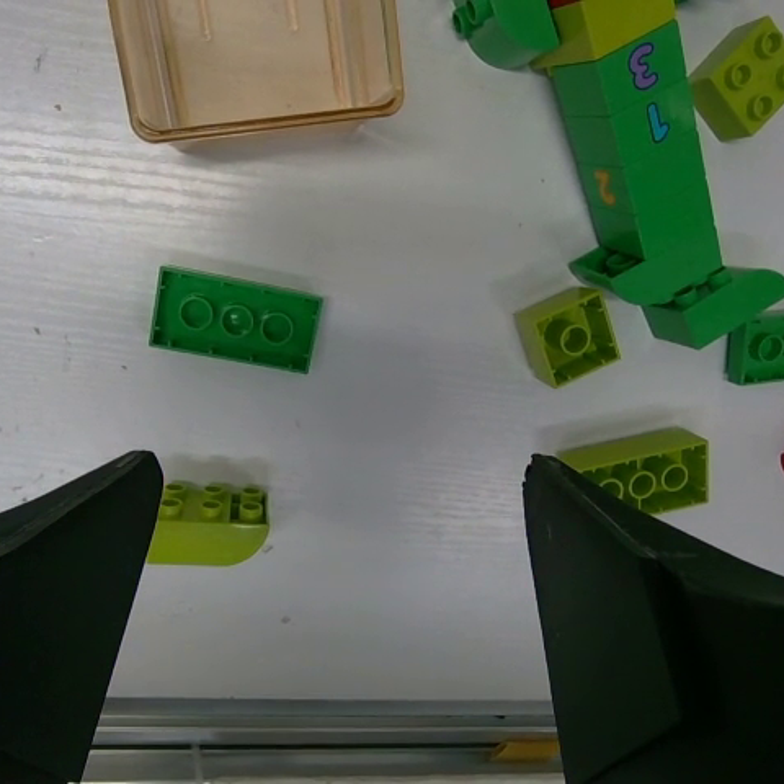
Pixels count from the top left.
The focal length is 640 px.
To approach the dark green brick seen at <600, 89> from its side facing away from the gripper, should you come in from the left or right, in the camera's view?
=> right
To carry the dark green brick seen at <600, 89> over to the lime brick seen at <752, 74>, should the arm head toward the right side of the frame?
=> yes
